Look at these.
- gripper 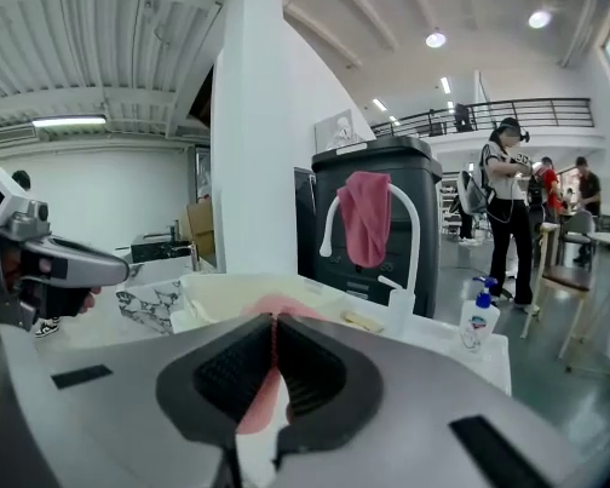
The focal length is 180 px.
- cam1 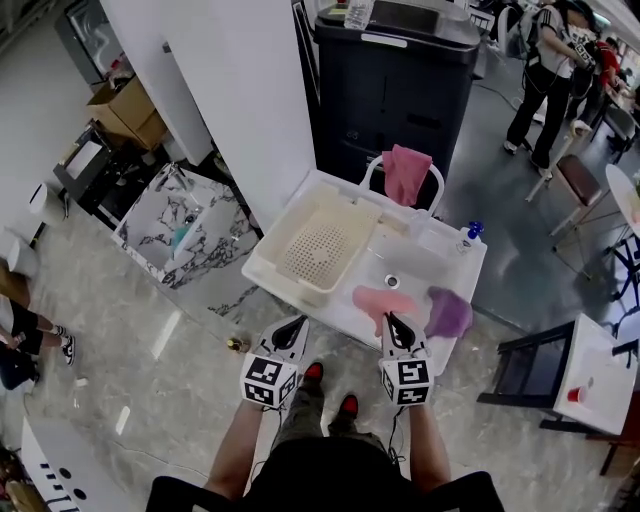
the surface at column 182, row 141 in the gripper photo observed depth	277 cm
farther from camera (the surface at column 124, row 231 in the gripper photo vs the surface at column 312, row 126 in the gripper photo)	the surface at column 124, row 231 in the gripper photo
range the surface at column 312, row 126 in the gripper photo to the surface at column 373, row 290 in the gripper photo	208 cm
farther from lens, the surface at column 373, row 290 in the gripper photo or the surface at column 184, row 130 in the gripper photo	the surface at column 184, row 130 in the gripper photo
